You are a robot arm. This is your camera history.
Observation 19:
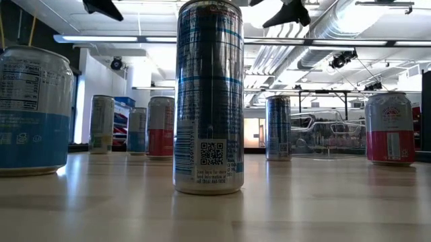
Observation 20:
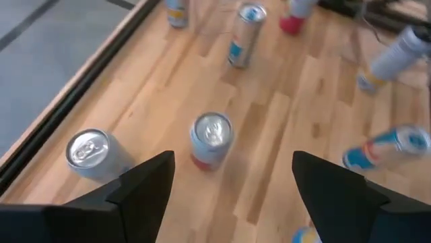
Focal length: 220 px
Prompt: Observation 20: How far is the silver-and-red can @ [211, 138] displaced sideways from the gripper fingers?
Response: Left 1.9 centimetres

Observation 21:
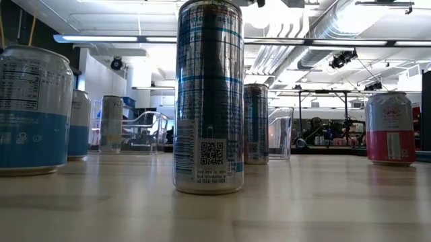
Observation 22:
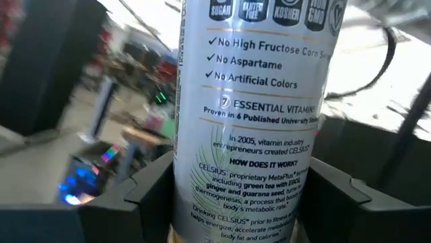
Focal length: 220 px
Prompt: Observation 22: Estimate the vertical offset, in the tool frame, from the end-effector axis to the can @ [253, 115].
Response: Up 3.6 centimetres

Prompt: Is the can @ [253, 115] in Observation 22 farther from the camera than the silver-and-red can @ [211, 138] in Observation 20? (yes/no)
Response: No

